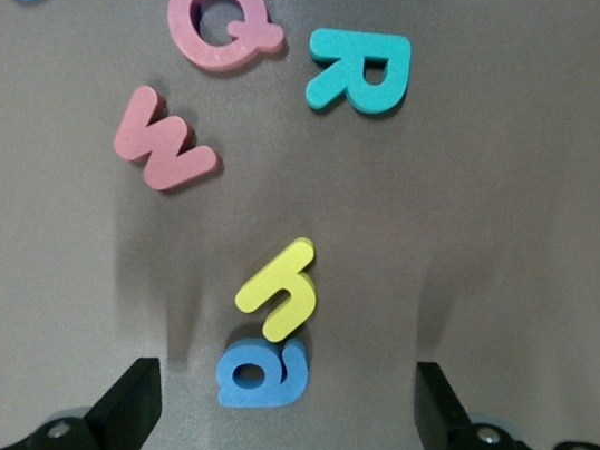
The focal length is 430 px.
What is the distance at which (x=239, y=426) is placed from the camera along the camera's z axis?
0.549 ft

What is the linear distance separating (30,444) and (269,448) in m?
0.091

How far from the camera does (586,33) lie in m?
0.146

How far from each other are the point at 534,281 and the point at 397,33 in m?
0.103

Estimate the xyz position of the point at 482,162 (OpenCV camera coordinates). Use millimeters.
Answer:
(66, -23, 153)

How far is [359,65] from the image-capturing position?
14.3cm

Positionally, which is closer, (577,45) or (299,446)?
(577,45)

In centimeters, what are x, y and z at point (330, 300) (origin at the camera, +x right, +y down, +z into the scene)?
(1.1, 2.8, 16.0)

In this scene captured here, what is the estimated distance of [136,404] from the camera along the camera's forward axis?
0.133 m

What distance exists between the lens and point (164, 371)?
16.5 centimetres

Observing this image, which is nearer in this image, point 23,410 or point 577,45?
point 577,45

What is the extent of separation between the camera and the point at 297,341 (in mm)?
159

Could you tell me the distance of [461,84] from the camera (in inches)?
5.88

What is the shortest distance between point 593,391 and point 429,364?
74mm

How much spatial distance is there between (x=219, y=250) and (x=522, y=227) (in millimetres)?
111

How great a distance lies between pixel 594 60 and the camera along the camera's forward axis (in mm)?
147

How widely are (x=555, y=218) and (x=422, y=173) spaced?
5.3cm

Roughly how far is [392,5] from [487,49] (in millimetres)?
37

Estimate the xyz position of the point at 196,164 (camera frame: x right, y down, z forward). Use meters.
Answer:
(-0.035, -0.021, 0.148)

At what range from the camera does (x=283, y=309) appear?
0.154m

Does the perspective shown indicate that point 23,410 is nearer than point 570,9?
No
